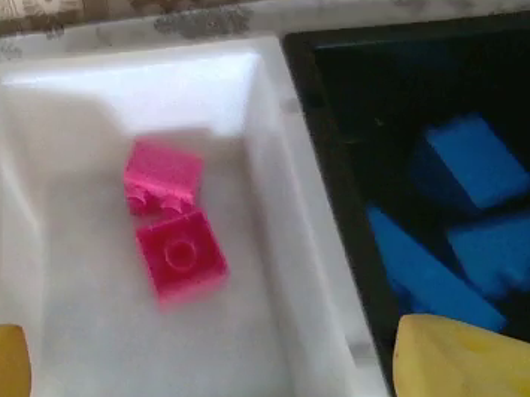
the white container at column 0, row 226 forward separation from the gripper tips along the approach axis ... 9.5 cm
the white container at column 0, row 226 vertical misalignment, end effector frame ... 4.2 cm down
